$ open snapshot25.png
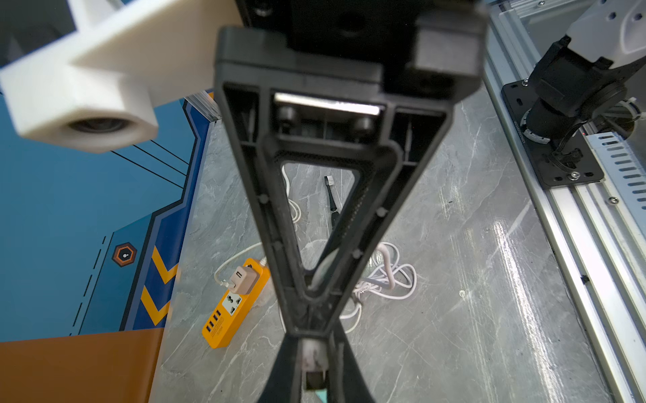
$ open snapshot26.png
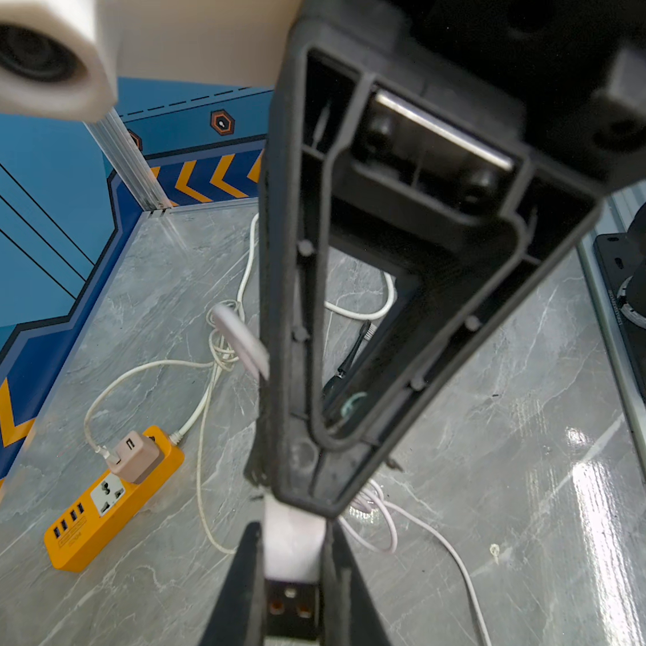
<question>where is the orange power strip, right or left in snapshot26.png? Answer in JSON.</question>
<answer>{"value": "left"}</answer>
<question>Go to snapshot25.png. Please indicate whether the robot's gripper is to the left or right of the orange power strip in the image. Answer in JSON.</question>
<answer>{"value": "right"}</answer>
